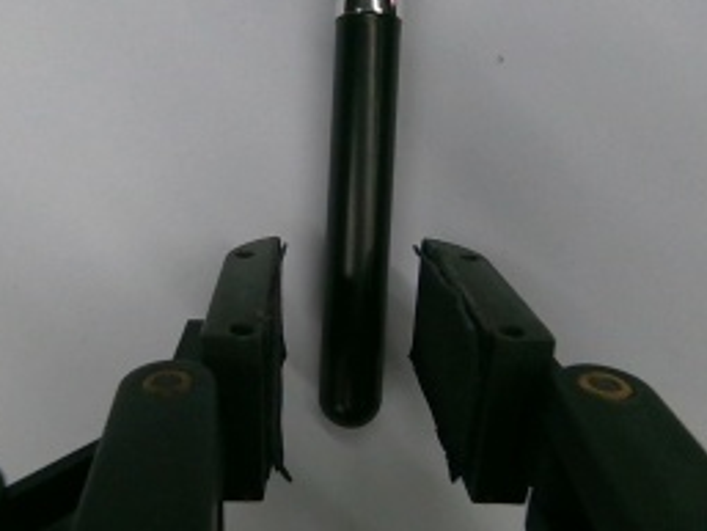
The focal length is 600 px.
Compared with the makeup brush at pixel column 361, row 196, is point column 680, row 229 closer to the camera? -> no
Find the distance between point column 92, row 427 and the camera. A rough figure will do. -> 4in
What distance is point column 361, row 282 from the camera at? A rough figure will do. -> 4in
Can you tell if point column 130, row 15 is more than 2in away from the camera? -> yes
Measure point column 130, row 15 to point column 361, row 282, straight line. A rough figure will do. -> 3in
